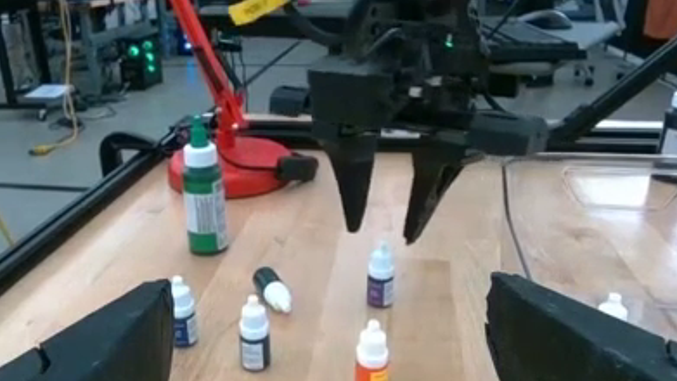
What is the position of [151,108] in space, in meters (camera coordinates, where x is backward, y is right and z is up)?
(-3.781, -1.305, 0.571)

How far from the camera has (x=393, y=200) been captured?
1.921ft

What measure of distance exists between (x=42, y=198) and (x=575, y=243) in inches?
100.87

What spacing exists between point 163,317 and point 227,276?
14.18 inches

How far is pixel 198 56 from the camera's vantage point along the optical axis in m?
0.629

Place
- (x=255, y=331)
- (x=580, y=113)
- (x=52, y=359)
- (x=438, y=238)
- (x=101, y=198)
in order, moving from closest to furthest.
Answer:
(x=52, y=359) < (x=255, y=331) < (x=438, y=238) < (x=101, y=198) < (x=580, y=113)

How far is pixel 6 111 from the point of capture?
4.017 meters

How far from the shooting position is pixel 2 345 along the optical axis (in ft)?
1.162

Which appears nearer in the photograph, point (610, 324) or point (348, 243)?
point (610, 324)

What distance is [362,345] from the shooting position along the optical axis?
1.033 feet

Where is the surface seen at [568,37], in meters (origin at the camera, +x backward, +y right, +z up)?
(-1.050, 0.406, 0.273)

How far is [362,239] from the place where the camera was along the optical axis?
1.650 ft

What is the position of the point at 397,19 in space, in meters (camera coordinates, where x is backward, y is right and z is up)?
(-0.319, 0.032, 0.095)

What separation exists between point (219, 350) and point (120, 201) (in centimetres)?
28.8

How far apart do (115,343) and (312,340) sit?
308 millimetres

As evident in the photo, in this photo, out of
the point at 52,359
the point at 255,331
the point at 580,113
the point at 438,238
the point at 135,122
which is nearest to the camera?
the point at 52,359

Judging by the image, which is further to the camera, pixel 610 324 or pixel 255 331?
pixel 255 331

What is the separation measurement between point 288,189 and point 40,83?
3.709 metres

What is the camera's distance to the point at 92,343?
7.2 cm

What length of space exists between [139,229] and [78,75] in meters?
3.664

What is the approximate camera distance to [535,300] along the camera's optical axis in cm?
9.4

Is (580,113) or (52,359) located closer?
(52,359)

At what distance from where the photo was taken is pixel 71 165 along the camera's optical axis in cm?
291.2
